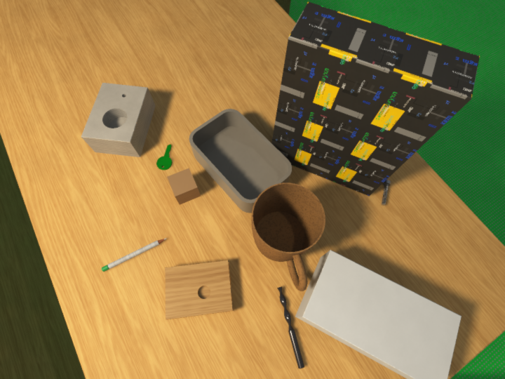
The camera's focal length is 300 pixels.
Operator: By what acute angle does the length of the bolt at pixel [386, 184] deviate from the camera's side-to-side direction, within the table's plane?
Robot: 72 deg
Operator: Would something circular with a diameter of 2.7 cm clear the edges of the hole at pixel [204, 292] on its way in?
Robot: No
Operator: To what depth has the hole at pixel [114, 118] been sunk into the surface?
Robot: 2.3 cm
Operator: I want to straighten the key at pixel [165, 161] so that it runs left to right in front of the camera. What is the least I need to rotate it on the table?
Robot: 89 deg
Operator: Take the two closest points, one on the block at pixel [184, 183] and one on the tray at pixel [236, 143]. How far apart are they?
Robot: 2.4 cm
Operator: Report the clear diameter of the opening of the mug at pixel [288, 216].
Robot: 8.6 cm
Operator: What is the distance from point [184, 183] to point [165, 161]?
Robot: 7.4 cm
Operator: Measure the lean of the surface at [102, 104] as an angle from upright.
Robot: 90 deg
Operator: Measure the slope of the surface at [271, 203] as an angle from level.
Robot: 86 deg
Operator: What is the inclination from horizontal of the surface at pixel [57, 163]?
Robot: 0 deg
